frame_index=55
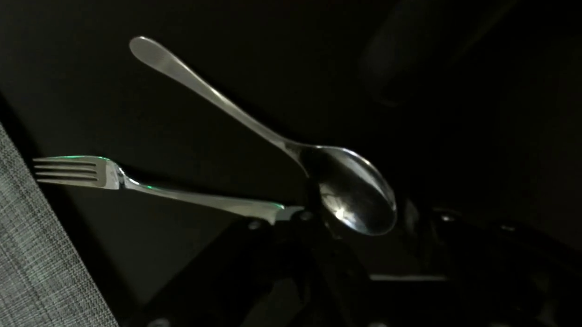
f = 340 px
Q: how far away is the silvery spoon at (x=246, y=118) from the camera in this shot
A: About 19 centimetres
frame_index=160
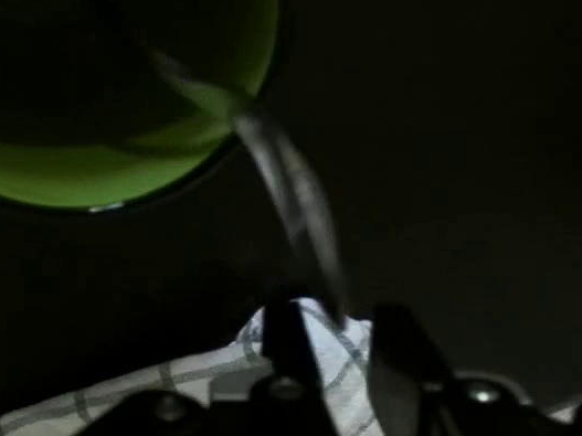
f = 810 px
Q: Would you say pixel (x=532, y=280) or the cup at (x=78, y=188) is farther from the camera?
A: Pixel (x=532, y=280)
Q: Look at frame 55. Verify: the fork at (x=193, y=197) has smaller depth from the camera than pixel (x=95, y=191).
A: Yes
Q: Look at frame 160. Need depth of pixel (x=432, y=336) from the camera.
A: About 39 centimetres
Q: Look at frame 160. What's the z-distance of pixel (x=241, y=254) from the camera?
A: About 33 centimetres
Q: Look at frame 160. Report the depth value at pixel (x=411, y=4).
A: About 30 centimetres
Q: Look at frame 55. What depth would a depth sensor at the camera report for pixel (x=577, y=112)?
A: About 14 centimetres
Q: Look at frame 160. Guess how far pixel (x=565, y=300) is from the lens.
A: About 41 centimetres
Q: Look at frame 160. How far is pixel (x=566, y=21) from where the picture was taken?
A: About 33 centimetres
